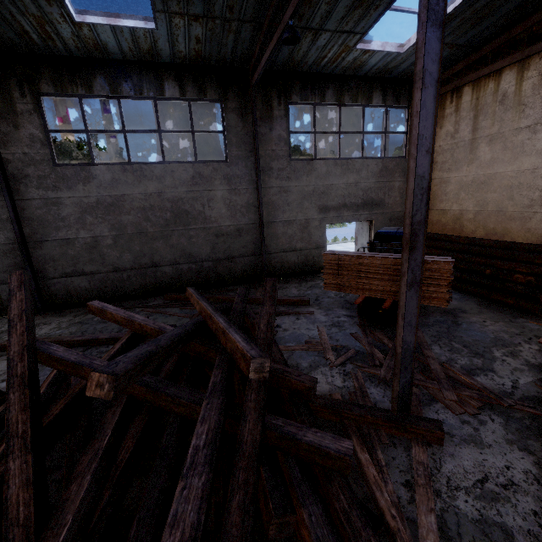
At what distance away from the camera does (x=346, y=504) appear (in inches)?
103

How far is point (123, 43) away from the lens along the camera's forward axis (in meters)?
7.83

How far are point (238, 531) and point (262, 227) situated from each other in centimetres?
944

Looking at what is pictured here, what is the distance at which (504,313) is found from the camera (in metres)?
7.46

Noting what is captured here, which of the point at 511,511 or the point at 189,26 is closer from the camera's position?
the point at 511,511

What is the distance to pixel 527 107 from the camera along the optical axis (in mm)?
8719

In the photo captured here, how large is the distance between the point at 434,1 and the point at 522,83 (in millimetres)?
9414

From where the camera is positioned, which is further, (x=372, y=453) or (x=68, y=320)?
(x=68, y=320)

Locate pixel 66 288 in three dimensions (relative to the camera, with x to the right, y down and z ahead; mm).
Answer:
(-7211, 612, 9555)

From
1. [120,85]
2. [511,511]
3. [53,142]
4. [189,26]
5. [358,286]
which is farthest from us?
[53,142]

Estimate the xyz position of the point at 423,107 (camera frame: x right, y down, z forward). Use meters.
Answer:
(1.68, -1.80, 2.99)

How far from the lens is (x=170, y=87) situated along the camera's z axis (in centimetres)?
903

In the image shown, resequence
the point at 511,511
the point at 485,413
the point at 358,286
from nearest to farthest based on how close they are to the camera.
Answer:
the point at 511,511 < the point at 485,413 < the point at 358,286

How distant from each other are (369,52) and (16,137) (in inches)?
460

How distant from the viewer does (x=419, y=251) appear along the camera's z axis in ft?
11.3

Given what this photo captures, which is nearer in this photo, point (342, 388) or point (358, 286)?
point (342, 388)

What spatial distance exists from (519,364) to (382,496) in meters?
4.32

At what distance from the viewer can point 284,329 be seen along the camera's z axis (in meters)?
7.34

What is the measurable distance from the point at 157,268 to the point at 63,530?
8.82 meters

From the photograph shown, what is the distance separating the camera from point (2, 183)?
323 inches

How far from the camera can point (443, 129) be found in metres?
11.6

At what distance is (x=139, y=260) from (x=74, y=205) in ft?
8.73

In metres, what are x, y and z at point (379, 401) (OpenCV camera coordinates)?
(1.85, 2.22, 4.60)
